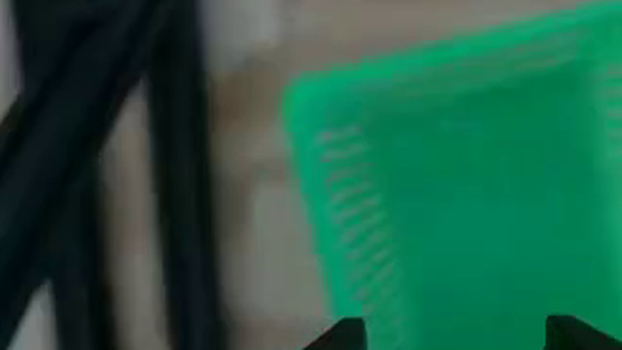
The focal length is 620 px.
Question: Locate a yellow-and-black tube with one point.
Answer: yellow-and-black tube not found

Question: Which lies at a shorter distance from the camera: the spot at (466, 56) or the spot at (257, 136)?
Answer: the spot at (466, 56)

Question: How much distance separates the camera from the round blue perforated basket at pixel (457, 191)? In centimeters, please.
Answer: not in the image

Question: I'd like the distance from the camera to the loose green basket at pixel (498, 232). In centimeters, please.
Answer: 24.2 centimetres

